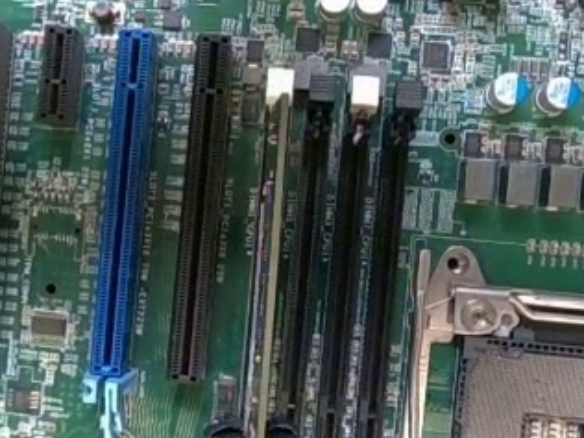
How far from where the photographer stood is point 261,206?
7.59 inches

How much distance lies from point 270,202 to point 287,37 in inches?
1.76

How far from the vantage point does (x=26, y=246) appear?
0.633ft

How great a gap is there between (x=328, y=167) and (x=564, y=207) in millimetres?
60

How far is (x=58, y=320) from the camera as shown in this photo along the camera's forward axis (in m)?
0.192

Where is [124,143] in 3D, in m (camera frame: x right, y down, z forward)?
(-0.044, -0.020, 0.187)

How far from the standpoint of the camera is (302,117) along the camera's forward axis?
0.193 metres

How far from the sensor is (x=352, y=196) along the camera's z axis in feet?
0.631

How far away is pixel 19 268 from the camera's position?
193 millimetres

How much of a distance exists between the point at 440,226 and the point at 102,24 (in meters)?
0.105

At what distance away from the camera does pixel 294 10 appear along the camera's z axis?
0.647ft

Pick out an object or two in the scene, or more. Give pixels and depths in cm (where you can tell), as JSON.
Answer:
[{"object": "processor socket", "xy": [564, 422], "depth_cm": 19.3}, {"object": "ram", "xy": [263, 328]}]

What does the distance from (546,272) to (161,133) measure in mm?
106

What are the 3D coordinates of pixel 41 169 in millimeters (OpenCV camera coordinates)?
(-69, -14, 194)

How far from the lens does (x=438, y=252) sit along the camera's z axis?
196 mm
